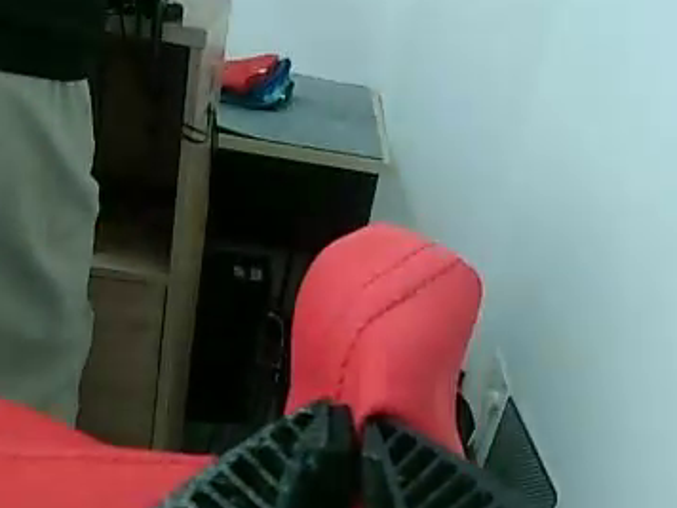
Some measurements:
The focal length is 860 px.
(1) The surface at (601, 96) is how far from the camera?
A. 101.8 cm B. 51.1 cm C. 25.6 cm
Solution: A. 101.8 cm
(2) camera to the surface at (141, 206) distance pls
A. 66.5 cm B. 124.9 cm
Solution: B. 124.9 cm
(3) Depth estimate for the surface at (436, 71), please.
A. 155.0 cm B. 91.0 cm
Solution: A. 155.0 cm
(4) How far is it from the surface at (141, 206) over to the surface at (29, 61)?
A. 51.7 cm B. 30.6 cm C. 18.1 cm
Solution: A. 51.7 cm
